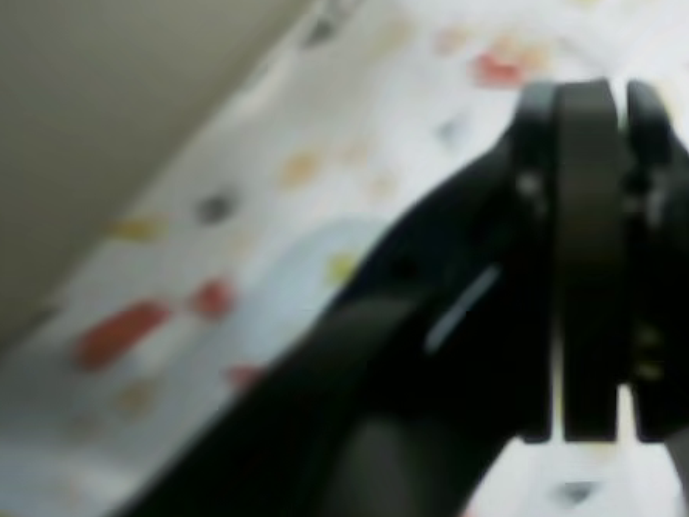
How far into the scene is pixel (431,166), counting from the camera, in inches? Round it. The range from the camera to pixel (431,166) is 8 inches.
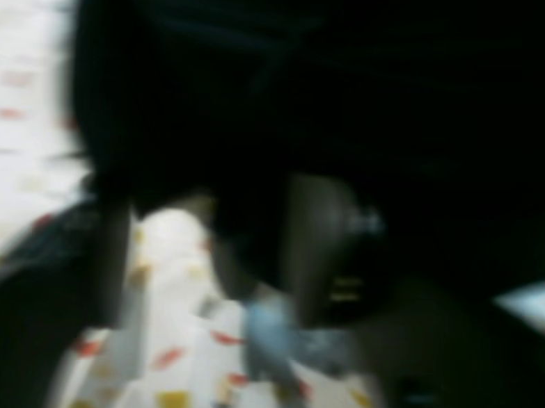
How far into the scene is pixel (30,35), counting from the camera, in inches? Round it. The range from the camera to pixel (30,35) is 7 inches.
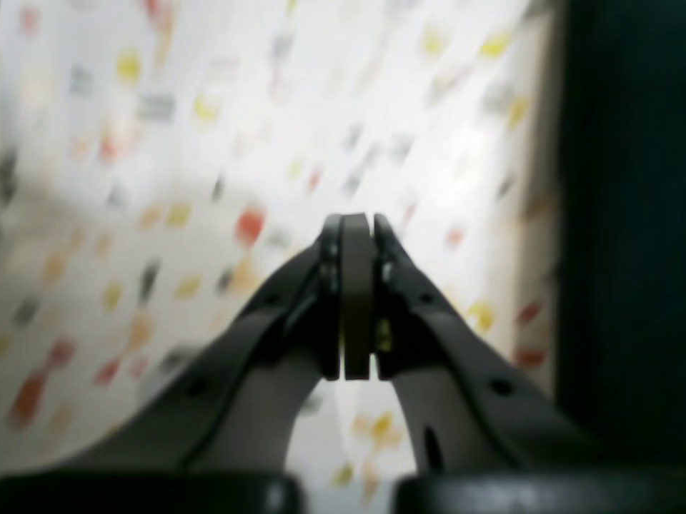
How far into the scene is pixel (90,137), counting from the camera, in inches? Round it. The range from the camera to pixel (90,137) is 7 inches.
